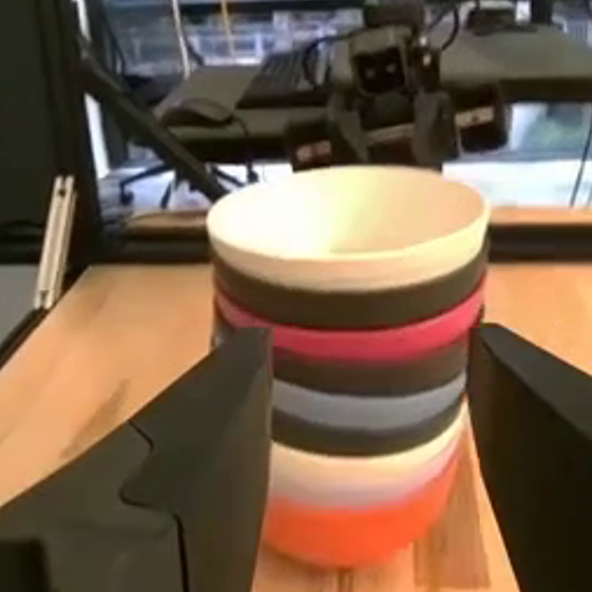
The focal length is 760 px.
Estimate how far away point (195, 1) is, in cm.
373.6
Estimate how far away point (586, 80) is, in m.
1.177
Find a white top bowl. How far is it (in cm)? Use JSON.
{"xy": [347, 228], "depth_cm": 47.1}
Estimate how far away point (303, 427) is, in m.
0.379
